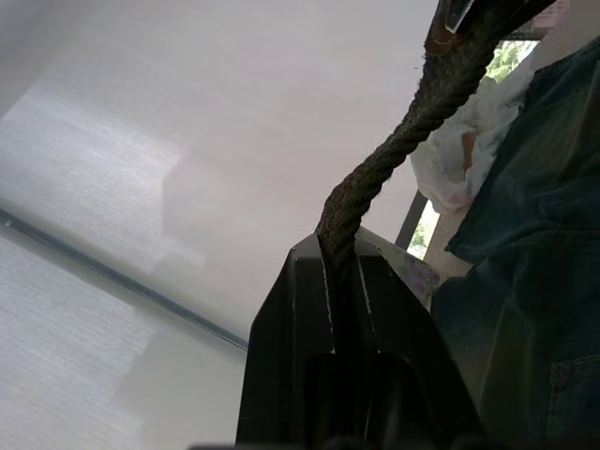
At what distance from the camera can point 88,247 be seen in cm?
77.7

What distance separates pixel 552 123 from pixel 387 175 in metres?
0.432

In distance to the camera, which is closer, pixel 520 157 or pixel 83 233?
pixel 520 157

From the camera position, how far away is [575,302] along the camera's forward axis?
24.7 cm

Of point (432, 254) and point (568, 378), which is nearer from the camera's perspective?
point (568, 378)

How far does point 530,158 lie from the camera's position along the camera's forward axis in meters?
0.414

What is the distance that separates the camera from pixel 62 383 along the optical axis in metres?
0.696

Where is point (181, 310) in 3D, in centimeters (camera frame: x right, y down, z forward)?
(-24.0, 17.4, 75.4)

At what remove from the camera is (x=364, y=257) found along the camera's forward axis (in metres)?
0.076

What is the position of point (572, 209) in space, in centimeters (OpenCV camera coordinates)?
(21.5, -1.3, 28.8)

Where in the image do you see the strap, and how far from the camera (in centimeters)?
(375, 179), 7.9 centimeters

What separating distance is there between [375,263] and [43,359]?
84.8 centimetres

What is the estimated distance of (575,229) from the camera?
27.6cm

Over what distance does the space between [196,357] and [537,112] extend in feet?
2.263

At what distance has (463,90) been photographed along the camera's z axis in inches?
3.18

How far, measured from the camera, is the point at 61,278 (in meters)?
0.752

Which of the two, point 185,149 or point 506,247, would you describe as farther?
point 185,149

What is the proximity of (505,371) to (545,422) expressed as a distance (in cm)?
5.5
